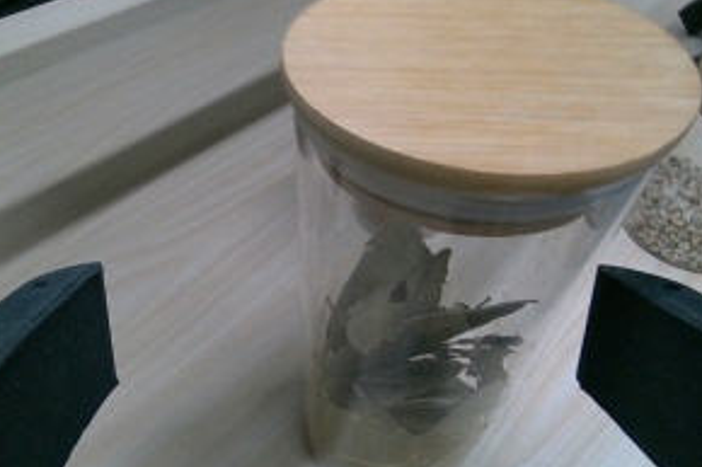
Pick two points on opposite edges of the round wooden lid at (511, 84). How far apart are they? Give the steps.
Physical size ≈ 6.3 cm
Endpoints: (286, 84), (698, 84)
Apparent size = 698 - 286 = 412 px
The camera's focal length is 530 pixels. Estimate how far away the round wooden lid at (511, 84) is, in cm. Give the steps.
Depth = focal length × physical size / apparent size = 530 × 6.3 / 412 = 8.1 cm
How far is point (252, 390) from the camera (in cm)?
22.2
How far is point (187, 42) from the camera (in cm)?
42.8
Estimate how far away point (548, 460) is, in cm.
19.8
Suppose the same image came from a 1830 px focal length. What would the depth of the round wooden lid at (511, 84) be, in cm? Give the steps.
Depth = focal length × physical size / apparent size = 1830 × 6.3 / 412 = 28.0 cm
